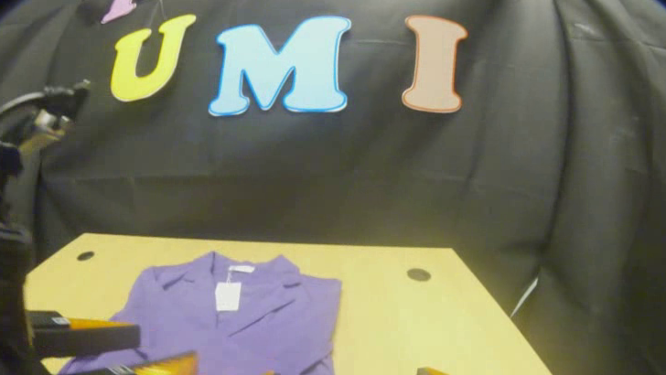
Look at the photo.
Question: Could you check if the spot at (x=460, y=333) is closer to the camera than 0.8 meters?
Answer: yes

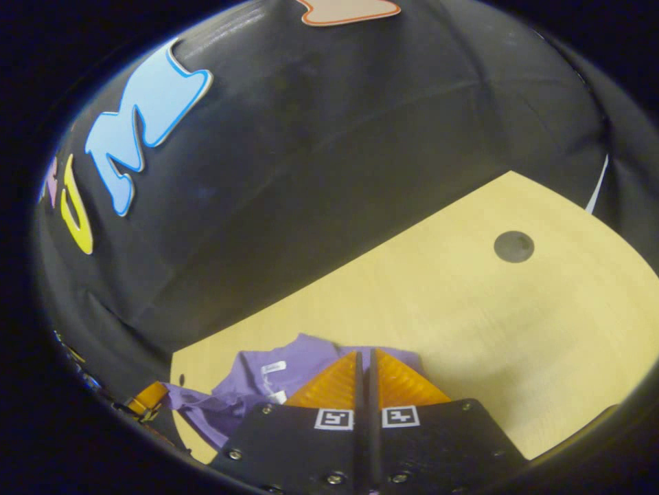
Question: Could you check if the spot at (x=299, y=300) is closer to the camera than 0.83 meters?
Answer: yes

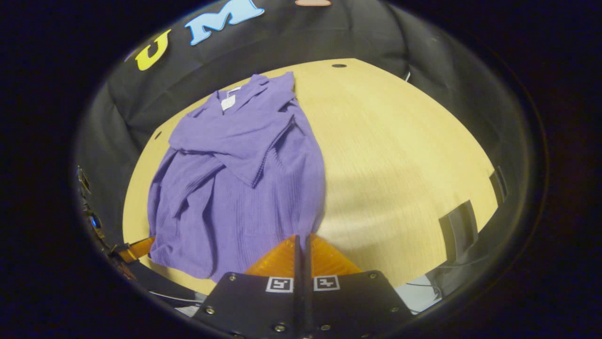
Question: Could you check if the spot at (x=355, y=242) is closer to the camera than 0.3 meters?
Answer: yes

